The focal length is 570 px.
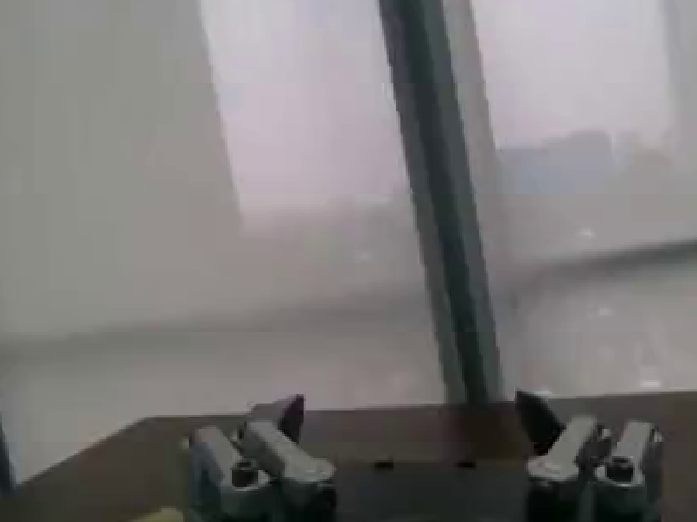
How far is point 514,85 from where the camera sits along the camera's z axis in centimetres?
84.9

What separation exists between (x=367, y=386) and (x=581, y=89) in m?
0.597

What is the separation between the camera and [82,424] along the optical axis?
122.6 cm

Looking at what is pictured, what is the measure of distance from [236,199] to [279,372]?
325 millimetres

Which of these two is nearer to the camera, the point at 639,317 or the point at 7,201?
the point at 639,317

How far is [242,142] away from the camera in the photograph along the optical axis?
1.011 meters

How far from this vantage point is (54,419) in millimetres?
1256

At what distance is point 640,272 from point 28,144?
1.166 meters

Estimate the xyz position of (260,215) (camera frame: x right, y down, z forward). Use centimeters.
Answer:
(-15.5, -8.1, 102.2)

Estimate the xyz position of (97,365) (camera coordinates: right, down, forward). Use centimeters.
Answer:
(-51.7, 21.7, 119.5)

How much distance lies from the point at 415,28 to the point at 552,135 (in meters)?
0.270

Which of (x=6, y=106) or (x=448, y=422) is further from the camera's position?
(x=6, y=106)

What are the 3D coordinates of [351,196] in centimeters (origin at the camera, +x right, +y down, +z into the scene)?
(0.7, -10.9, 96.2)

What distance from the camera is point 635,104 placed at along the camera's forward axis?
2.590ft

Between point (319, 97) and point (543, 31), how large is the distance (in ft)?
1.207

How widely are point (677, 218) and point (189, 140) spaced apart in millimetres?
824

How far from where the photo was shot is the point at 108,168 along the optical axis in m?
1.115

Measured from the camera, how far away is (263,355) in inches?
41.64

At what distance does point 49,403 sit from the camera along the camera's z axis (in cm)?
125.7

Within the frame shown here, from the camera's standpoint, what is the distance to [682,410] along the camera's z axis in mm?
591
